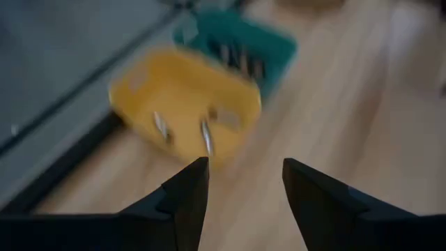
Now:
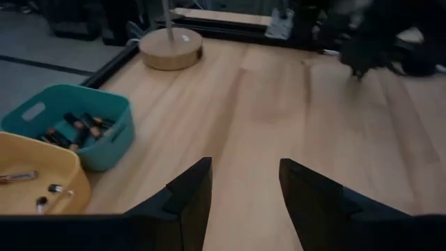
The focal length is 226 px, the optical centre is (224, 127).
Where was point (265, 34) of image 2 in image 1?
out of view
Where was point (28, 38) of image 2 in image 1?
out of view
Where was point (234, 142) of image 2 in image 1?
[389, 111]
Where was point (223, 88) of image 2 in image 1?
[371, 45]
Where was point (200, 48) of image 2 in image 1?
out of view
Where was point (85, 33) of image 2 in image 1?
out of view
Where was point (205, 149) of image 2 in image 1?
[357, 111]
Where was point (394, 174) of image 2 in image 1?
out of view
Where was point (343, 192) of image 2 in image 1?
on the gripper
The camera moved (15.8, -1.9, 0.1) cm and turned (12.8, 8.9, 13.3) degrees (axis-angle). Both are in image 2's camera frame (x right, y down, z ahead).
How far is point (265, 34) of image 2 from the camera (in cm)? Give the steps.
Match in image 1: out of view, so can't triangulate
Depth ≈ 54.4 cm
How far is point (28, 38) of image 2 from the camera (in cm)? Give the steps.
Match in image 1: out of view, so can't triangulate
Depth ≈ 239.3 cm
